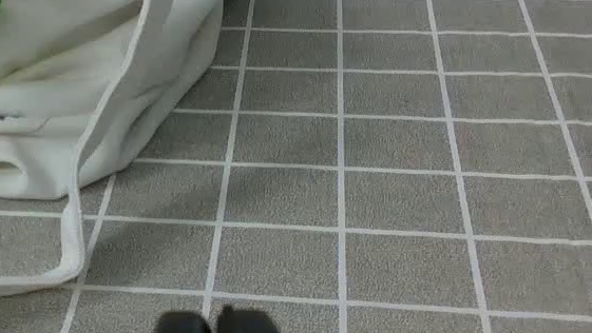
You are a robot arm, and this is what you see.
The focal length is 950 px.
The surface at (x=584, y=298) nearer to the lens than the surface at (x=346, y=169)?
yes

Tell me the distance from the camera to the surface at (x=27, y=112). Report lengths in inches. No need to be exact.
15 in

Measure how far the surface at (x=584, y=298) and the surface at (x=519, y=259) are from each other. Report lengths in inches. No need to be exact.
1 in

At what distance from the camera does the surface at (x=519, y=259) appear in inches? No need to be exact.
15 in

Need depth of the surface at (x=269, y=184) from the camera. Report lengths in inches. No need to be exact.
16 in

